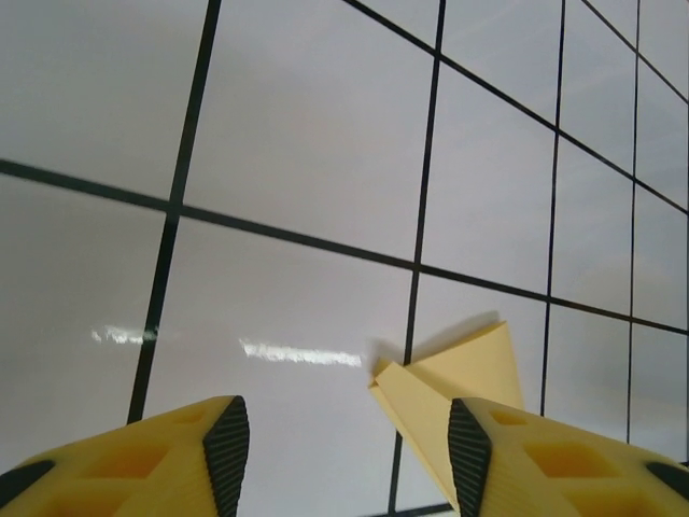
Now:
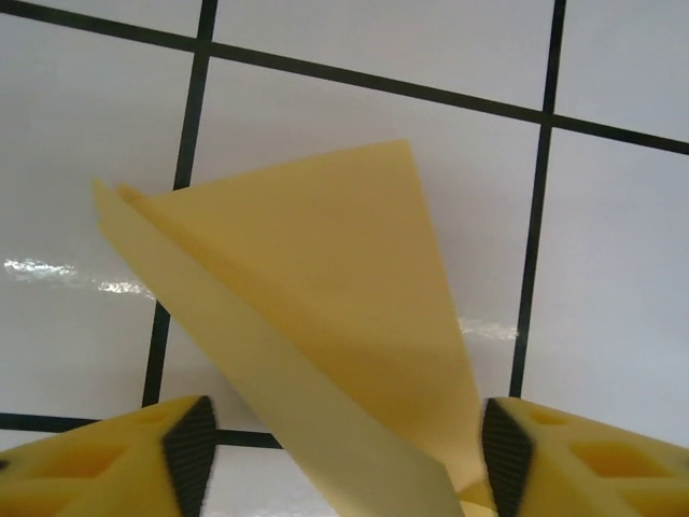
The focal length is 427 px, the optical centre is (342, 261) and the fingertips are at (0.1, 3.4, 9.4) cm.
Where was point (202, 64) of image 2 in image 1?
[416, 277]
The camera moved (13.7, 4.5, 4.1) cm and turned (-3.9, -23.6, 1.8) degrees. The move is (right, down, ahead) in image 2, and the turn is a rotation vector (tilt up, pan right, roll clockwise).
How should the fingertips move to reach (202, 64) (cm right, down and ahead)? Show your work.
Match in image 1: (416, 277)
Lens distortion: small
Corrected for the turn = (416, 277) rotated by (3.9, 23.6, -1.8) degrees = (624, 242)
Parallax in x = 624 - 202 = 422 px
Pixels from centre = 624 - 342 = 282 px
Depth = (focal length × move right - pixels from centre × move ahead) / parallax = (427 × 13.7 - 282 × 4.1) / 422 = (5849.9 - 1156.2) / 422 = 4693.7 / 422 = 11.1 cm
Right of the camera = (x - centre x) × depth / focal length = (202 - 342) × 11.1 / 427 = -3.6 cm
Down from the camera = (y - centre y) × depth / focal length = (64 - 261) × 11.1 / 427 = -5.1 cm
From the fingertips = (right, down, depth) - fingertips = (-3.6, -5.1, 11.1) - (0.1, 3.4, 9.4) = (-3.7, -8.5, 1.7) cm
Between the fingers? no
